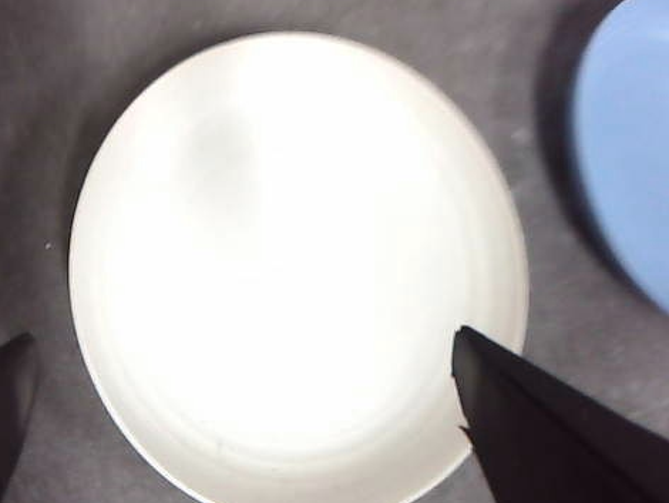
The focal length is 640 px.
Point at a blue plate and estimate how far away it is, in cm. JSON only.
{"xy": [631, 117], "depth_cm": 36.5}
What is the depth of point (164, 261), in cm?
27.5
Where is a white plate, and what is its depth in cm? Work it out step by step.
Pixel: (296, 221)
Edge pixels: (188, 492), (401, 64)
Apparent size = √((401 − 188)² + (492 − 64)²) = 478 px
Actual size ≈ 20.4 cm
Distance from the camera = focal length × actual size / apparent size = 640 × 20.4 / 478 = 27.3 cm
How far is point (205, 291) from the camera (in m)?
0.279
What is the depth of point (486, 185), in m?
0.311
